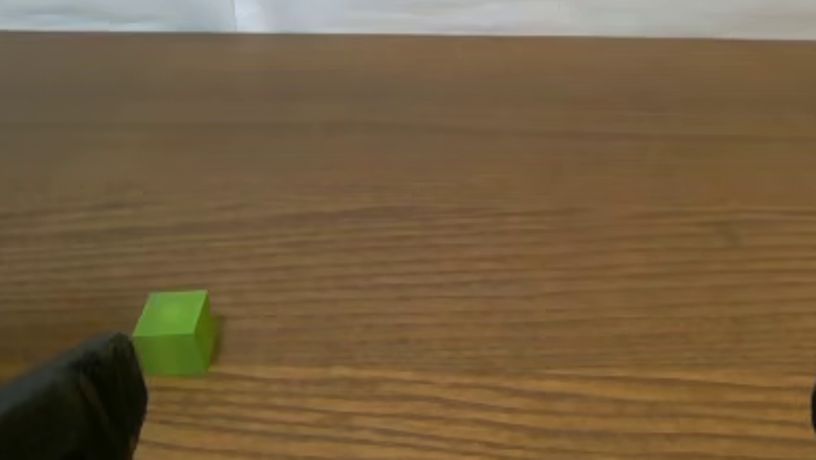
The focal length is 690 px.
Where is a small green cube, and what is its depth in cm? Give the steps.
Position in the image: (177, 326)
Opposite edges: (174, 293), (174, 374)
Span in the image = 374 - 293 = 81 px
True span ≈ 3.6 cm
Distance from the camera = focal length × true span / span in the image = 690 × 3.6 / 81 = 30.7 cm
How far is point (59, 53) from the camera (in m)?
0.594
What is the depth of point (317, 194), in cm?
42.5
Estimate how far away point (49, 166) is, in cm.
44.7
